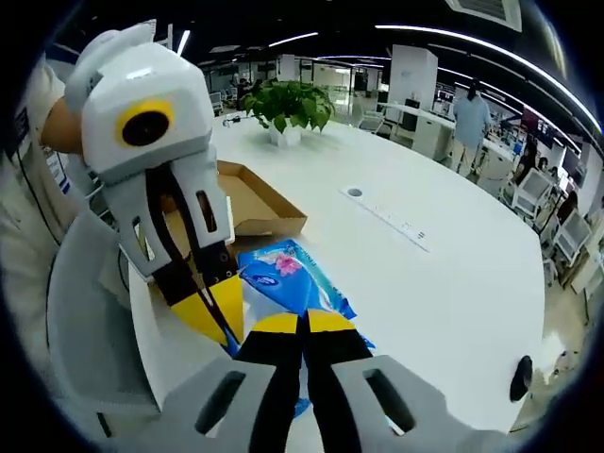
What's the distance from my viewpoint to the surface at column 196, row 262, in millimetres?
103 millimetres.
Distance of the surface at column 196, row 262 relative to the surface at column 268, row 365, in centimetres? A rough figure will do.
7 centimetres.
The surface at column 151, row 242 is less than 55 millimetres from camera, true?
No.
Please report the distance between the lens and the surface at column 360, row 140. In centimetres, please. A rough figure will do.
89 centimetres.
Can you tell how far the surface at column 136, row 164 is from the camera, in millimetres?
74 millimetres.
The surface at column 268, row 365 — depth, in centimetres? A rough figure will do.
6 centimetres.
